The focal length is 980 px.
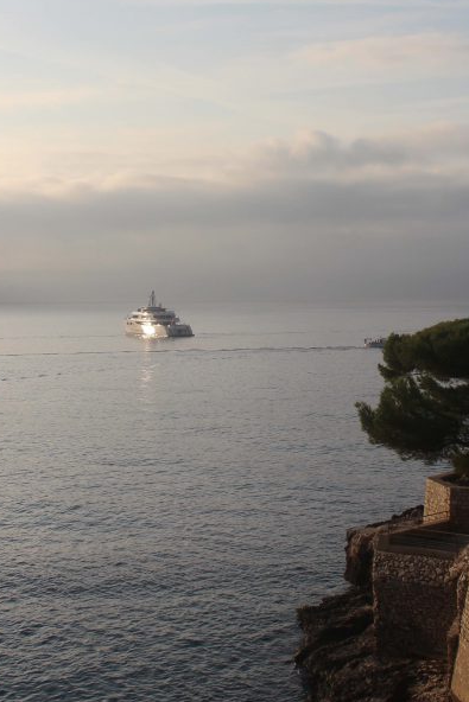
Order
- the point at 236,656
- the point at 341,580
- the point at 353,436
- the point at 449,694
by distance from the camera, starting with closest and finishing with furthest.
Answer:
the point at 449,694
the point at 236,656
the point at 341,580
the point at 353,436

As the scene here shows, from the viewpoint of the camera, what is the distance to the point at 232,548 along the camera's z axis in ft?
143

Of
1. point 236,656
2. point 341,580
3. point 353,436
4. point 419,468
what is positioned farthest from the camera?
point 353,436

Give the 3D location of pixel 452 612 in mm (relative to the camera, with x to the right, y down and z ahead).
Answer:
(6234, 7467, 28134)

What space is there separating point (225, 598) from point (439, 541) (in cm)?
973

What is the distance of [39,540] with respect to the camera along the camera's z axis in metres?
45.9

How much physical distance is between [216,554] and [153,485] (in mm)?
16430

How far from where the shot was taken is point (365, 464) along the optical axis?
209 ft

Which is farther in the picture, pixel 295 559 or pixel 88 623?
pixel 295 559

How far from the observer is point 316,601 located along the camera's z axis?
116 ft

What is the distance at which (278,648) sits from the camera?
31.3m

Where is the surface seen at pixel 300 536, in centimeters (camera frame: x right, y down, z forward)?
(306, 856, 4531)

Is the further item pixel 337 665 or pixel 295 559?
pixel 295 559

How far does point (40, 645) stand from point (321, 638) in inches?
353

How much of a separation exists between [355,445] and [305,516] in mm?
23156

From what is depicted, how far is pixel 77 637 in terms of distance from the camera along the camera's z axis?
106 feet

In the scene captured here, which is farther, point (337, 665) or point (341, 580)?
point (341, 580)

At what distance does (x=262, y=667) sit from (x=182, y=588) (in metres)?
8.25

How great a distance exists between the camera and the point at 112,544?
44591mm

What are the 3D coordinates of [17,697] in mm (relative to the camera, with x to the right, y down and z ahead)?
(-6063, 9690, 27508)

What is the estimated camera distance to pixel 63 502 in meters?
54.1

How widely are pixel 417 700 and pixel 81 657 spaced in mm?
10748

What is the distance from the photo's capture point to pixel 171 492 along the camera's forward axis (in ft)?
184
